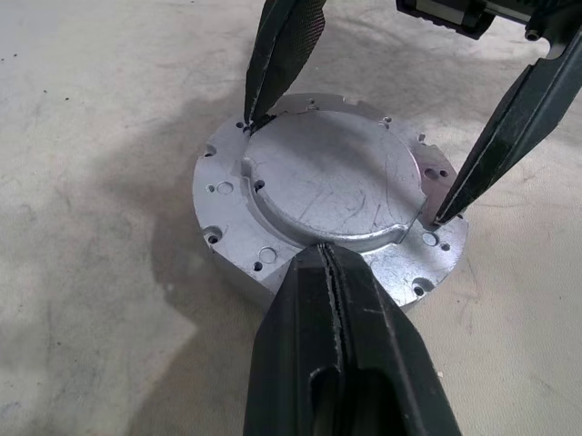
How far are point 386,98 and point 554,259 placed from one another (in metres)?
0.110

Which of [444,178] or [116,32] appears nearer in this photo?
[444,178]

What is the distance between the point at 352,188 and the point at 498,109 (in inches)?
1.91

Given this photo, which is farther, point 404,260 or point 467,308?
point 467,308

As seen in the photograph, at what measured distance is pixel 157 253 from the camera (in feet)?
0.447

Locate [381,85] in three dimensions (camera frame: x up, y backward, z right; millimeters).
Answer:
(75, -199, 50)

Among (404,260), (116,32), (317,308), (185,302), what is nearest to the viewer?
(317,308)

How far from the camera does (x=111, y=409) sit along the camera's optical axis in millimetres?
108

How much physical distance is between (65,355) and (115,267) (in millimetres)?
33

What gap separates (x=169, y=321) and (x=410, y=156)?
0.328 feet

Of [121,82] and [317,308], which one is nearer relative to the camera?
[317,308]

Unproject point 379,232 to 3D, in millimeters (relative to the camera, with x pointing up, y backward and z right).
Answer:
(-3, -104, 26)

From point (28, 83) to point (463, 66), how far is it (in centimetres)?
24.3

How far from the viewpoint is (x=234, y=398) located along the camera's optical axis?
0.111 m

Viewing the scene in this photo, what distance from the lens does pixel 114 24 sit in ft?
0.715

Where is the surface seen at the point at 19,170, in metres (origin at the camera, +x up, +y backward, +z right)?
(0.022, -0.156, -0.119)

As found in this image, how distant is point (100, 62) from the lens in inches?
7.78

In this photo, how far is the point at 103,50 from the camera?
8.02 inches

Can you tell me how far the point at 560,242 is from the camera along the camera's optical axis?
14.6cm

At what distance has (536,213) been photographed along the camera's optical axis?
0.153 metres

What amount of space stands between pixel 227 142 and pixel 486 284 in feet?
0.359

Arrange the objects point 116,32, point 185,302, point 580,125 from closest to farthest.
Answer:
point 185,302 → point 580,125 → point 116,32

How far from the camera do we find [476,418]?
0.357 ft
